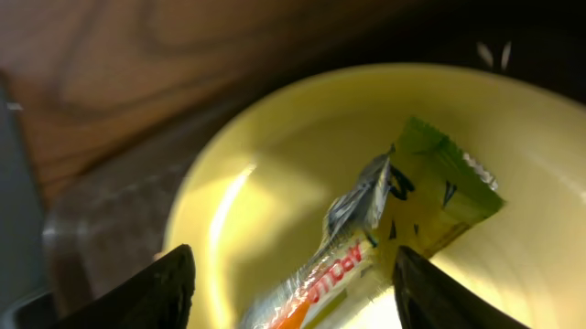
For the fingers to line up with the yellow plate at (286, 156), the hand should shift 0.002 metres left.
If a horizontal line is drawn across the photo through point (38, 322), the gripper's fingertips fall above it.
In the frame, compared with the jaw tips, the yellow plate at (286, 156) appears higher.
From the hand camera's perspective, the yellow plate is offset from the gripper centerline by 0.021 metres up.
